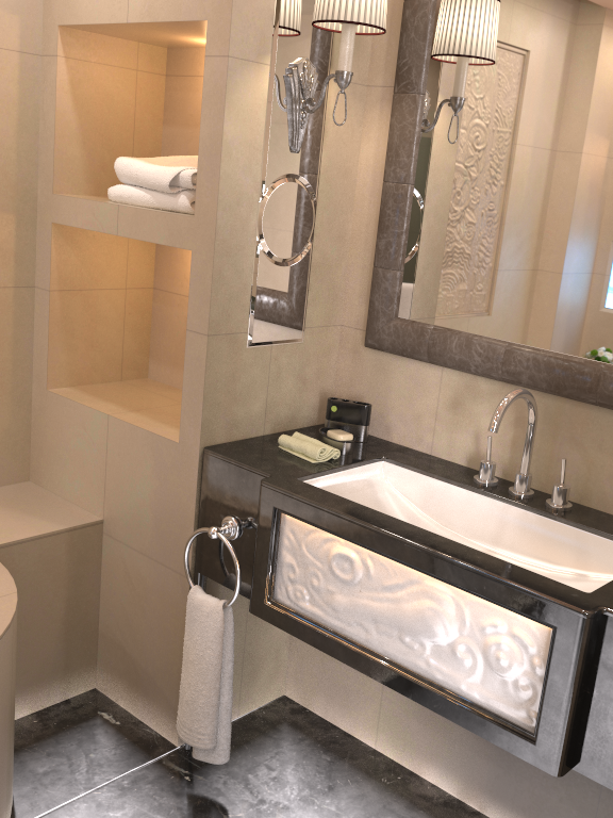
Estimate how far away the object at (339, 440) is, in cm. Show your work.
Endpoints: (321, 429), (350, 450)
True size ≈ 9.3 cm
Apparent size = √((350 − 321)² + (450 − 429)²) = 36 px
Focal length ≈ 940 px
Distance = focal length × true size / apparent size = 940 × 9.3 / 36 = 242.8 cm
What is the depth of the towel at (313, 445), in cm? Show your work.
Endpoints: (280, 434), (336, 459)
True size ≈ 15.4 cm
Apparent size = √((336 − 280)² + (459 − 434)²) = 61 px
Distance = focal length × true size / apparent size = 940 × 15.4 / 61 = 237.3 cm
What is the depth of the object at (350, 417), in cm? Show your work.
Endpoints: (325, 416), (369, 423)
True size ≈ 12.0 cm
Apparent size = √((369 − 325)² + (423 − 416)²) = 45 px
Distance = focal length × true size / apparent size = 940 × 12.0 / 45 = 250.7 cm
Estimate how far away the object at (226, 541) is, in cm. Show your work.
Endpoints: (231, 516), (231, 607)
True size ≈ 22.1 cm
Apparent size = 607 − 516 = 91 px
Distance = focal length × true size / apparent size = 940 × 22.1 / 91 = 228.3 cm
